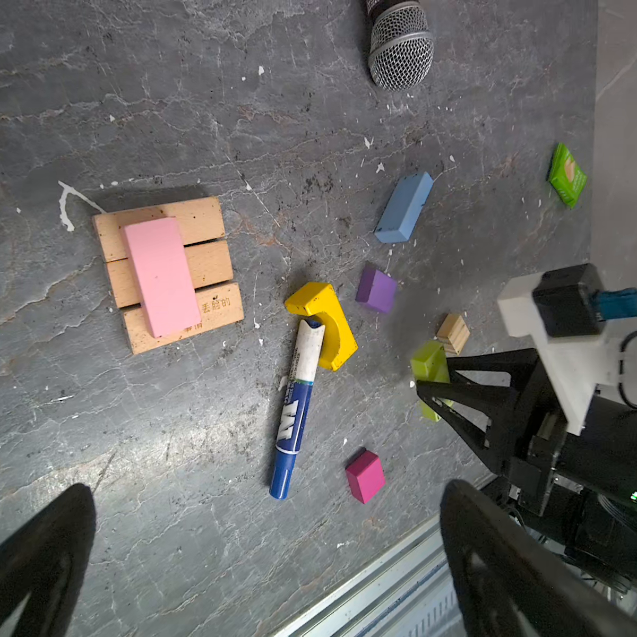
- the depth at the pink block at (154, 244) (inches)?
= 7.7
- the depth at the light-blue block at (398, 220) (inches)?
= 12.1
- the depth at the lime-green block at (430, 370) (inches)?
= 12.0
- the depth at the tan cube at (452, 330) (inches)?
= 14.8
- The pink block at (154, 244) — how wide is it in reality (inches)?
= 1.1
